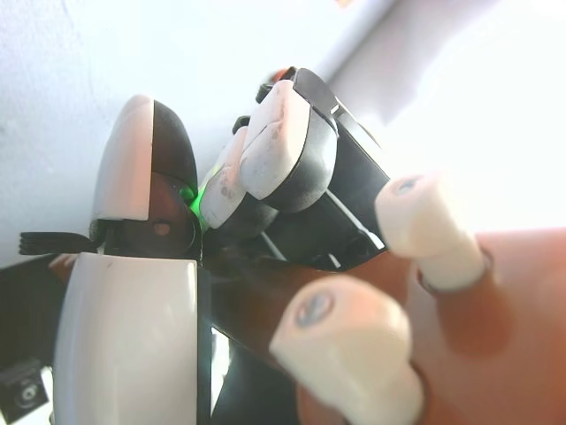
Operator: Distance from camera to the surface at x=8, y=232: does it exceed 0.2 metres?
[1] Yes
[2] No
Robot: [1]
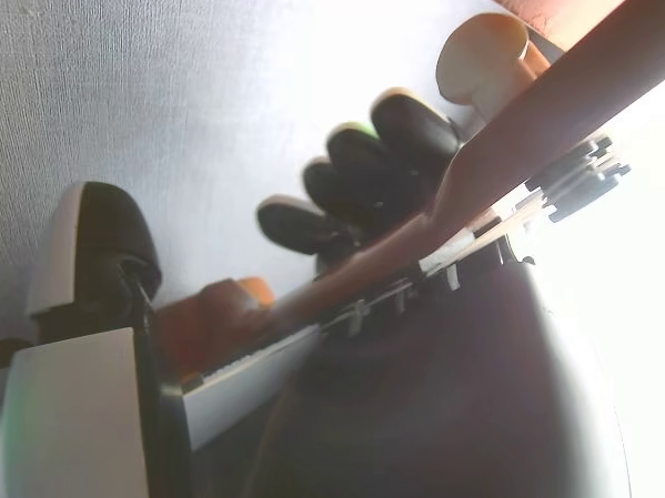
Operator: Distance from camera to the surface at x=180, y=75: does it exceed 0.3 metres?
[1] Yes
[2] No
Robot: [2]
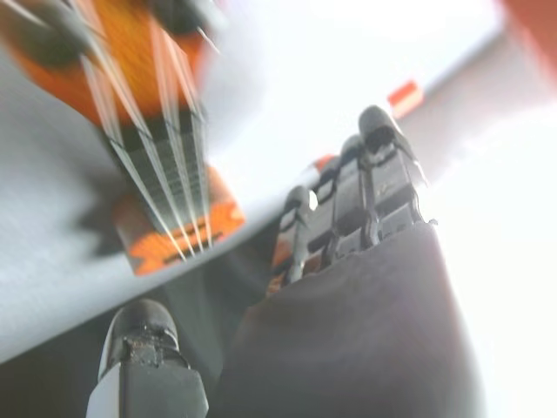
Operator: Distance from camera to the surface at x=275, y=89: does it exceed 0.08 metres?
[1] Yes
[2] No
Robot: [1]
